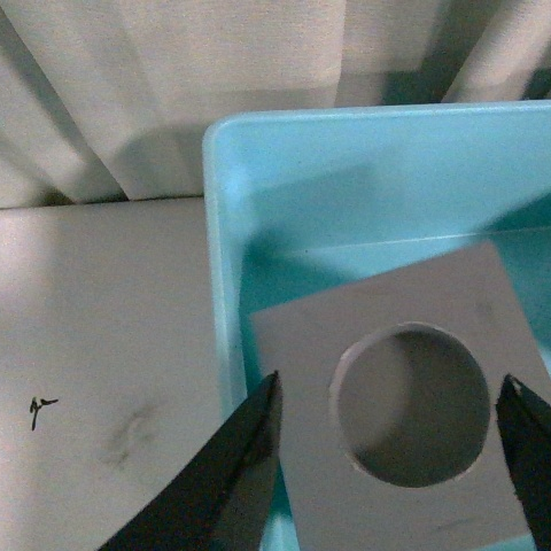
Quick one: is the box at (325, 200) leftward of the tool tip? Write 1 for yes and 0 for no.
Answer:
1
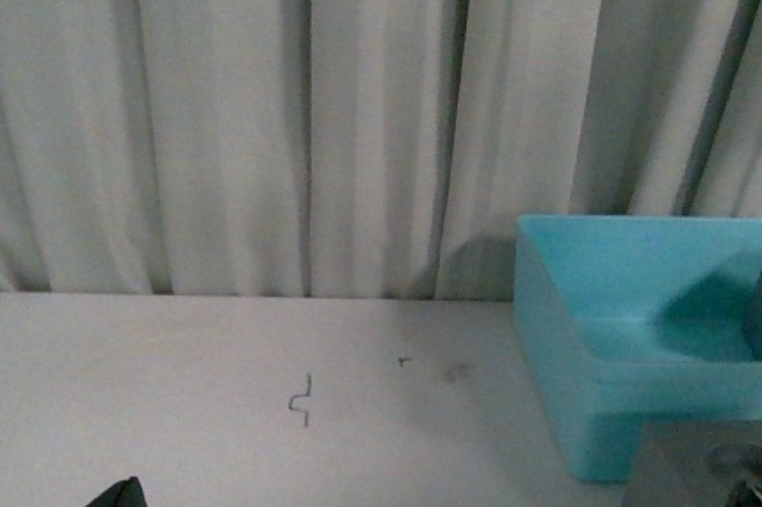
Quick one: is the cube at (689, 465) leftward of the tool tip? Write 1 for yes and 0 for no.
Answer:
0
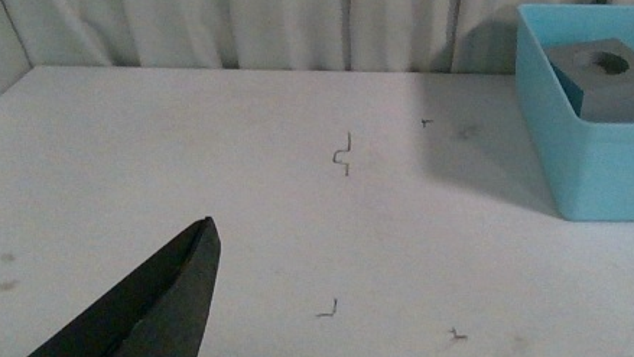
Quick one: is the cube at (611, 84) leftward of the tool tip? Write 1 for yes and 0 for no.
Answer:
0
